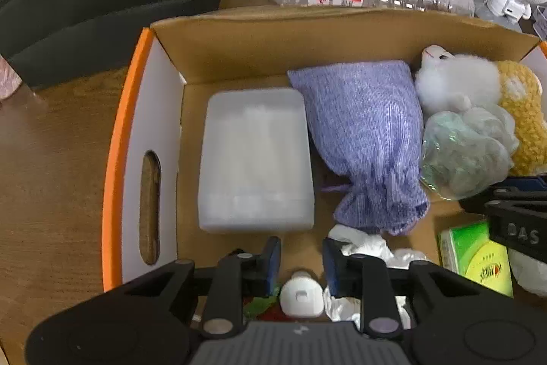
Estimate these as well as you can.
width of the purple knit pouch (meters): 0.061
the white plastic case z distance from camera (meters): 0.153
camera-nearest of the orange-rimmed cardboard box and the green packet: orange-rimmed cardboard box
est. distance the green packet @ (475, 257) to the white plastic case @ (254, 158) (meters): 0.153
depth at the small white bottle (meters): 0.157
